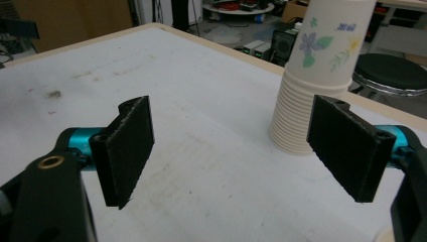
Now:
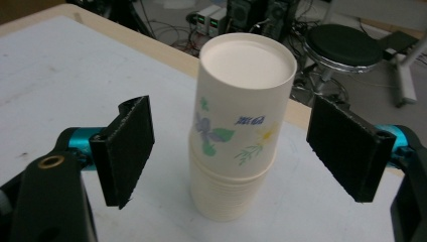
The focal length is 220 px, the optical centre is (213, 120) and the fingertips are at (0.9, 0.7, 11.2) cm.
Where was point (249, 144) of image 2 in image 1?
[341, 50]
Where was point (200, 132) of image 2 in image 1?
[304, 49]
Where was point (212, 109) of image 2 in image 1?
[320, 23]
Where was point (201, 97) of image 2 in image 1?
[312, 17]
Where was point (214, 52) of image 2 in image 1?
out of view
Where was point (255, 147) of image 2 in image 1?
[344, 54]
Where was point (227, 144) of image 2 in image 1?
[325, 51]
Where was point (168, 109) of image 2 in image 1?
[243, 85]
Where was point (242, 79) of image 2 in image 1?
out of view
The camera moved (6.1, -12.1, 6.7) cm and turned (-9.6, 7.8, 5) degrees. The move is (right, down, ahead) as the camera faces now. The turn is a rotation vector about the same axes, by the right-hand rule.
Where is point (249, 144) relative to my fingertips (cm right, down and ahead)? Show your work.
Match in image 1: (341, 50)
Lens distortion: small
With the camera's turn undone = (341, 50) rotated by (9.6, -7.8, -5) degrees = (303, 3)
Parallax in y = 3 − 144 = -141 px
Pixels from centre = 3 − 120 = -117 px
Depth = (focal length × move down − pixels from centre × move ahead) ÷ parallax = (220 × (-12.1) − (-117) × 6.7) ÷ (-141) = (-2662 − (-783.9)) ÷ (-141) = -1878.1 ÷ (-141) = 13.3 cm
Right of the camera = (x − centre x) × depth ÷ focal length = (249 − 213) × 13.3 ÷ 220 = 2.2 cm
Down from the camera = (y − centre y) × depth ÷ focal length = (144 − 120) × 13.3 ÷ 220 = 1.5 cm
From the fingertips = (right, down, depth) − fingertips = (2.2, 1.5, 13.3) − (0.9, 0.7, 11.2) = (1.3, 0.8, 2.1) cm
Is that point where the fingertips would close? no
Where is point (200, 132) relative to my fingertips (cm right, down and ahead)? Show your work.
Match in image 1: (304, 49)
Lens distortion: small
With the camera's turn undone = (304, 49) rotated by (9.6, -7.8, -5) degrees = (268, 3)
Parallax in y = 3 − 132 = -129 px
Pixels from centre = 3 − 120 = -117 px
Depth = (focal length × move down − pixels from centre × move ahead) ÷ parallax = (220 × (-12.1) − (-117) × 6.7) ÷ (-129) = (-2662 − (-783.9)) ÷ (-129) = -1878.1 ÷ (-129) = 14.6 cm
Right of the camera = (x − centre x) × depth ÷ focal length = (200 − 213) × 14.6 ÷ 220 = -0.9 cm
Down from the camera = (y − centre y) × depth ÷ focal length = (132 − 120) × 14.6 ÷ 220 = 0.8 cm
From the fingertips = (right, down, depth) − fingertips = (-0.9, 0.8, 14.6) − (0.9, 0.7, 11.2) = (-1.8, 0.1, 3.4) cm
Is that point where the fingertips would close? no
